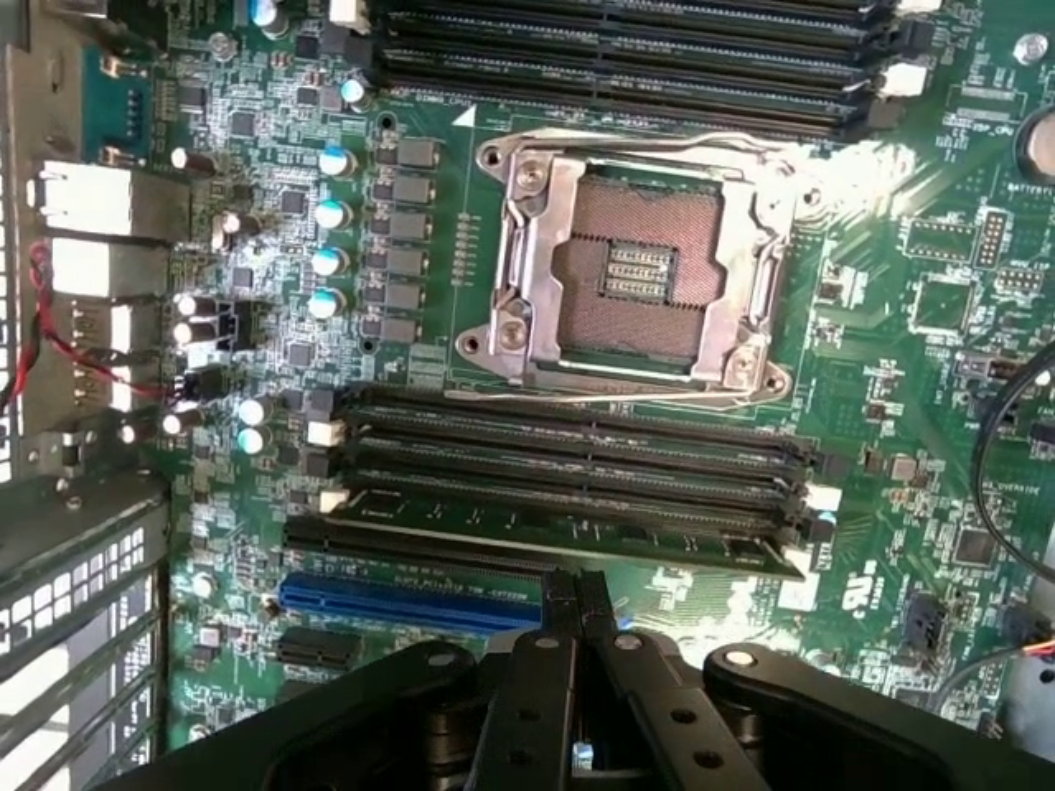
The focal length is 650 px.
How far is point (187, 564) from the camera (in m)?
0.219
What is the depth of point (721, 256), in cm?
18.8
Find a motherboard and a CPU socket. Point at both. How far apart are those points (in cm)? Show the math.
Motherboard: pixel (668, 313), depth: about 19.4 cm
CPU socket: pixel (643, 251), depth: about 19.2 cm
Difference across the image: about 2.0 cm
Depth difference = 19.4 - 19.2 = 0.2 cm
Total distance = sqrt(difference across the image^2 + depth difference^2) = sqrt(2.0^2 + 0.2^2) = 2.0 cm
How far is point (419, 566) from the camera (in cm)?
21.0
